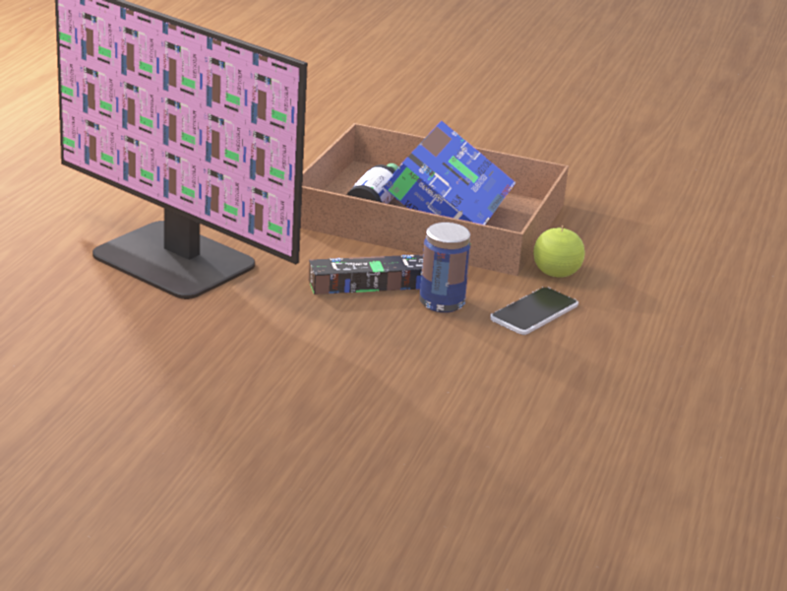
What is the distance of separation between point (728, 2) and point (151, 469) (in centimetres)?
240.5

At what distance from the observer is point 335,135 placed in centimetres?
296.4

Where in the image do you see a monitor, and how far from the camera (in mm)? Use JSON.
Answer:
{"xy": [183, 139], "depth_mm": 2354}

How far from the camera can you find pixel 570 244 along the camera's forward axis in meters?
2.469

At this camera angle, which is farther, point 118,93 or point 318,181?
point 318,181

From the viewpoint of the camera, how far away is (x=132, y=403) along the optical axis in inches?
82.85

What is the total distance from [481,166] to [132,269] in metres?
0.631

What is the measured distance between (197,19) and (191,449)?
169.9cm

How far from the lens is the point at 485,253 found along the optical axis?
250.7 centimetres

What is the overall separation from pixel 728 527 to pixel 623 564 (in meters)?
0.167

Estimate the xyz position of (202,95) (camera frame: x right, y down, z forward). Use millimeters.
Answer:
(-281, -294, 2296)

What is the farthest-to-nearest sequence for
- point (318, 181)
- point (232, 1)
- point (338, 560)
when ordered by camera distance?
point (232, 1) → point (318, 181) → point (338, 560)

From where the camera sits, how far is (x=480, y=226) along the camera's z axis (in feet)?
8.165

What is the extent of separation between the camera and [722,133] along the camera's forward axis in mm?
3104

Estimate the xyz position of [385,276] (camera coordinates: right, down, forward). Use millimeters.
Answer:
(-13, -30, 2419)

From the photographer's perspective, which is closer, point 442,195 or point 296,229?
point 296,229

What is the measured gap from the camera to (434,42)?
3464mm

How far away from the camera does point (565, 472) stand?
2.029 metres
